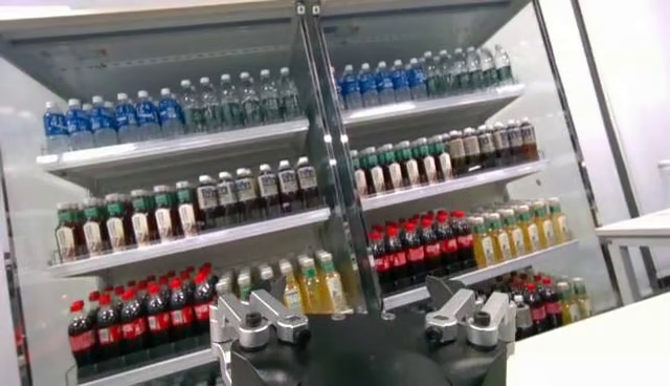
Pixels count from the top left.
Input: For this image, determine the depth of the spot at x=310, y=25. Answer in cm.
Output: About 118.6 cm.
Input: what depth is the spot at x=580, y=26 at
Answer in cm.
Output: About 224.2 cm.
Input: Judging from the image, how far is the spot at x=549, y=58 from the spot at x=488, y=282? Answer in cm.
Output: About 96.6 cm.
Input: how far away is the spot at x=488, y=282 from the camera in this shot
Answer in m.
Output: About 1.532 m.
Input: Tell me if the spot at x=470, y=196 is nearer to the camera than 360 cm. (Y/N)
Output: Y.
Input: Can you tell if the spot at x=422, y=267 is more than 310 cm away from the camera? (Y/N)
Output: N.
